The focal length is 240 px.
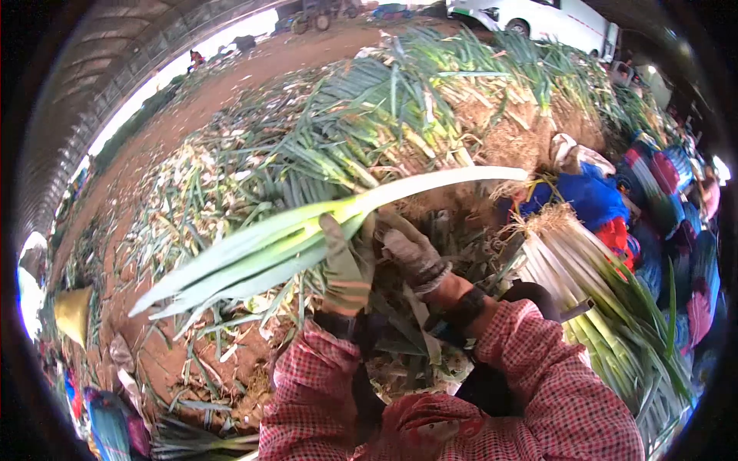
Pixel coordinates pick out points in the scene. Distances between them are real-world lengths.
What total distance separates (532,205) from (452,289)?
0.850m

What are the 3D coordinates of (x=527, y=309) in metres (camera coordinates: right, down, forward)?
(0.221, 0.104, 0.282)

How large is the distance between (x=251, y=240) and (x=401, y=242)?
0.217 m

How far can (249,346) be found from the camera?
743mm

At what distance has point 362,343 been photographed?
68.2 cm

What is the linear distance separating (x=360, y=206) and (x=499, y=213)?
2.643ft

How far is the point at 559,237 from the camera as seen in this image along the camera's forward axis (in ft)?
1.763

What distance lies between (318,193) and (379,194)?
703mm

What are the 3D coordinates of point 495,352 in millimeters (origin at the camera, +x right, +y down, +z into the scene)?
(170, 165, 279)

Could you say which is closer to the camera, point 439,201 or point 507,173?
point 507,173

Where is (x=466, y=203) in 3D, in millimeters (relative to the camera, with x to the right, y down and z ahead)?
(365, -139, 908)

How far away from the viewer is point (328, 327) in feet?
1.000

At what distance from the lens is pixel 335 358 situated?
0.906 ft

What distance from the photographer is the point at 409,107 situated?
84.0 cm

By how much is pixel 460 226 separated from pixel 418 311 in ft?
1.441

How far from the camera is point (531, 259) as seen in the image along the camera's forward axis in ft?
1.804

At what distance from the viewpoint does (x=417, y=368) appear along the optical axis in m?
0.637

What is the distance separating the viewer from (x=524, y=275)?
59.4cm

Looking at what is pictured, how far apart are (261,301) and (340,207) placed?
2.226 ft
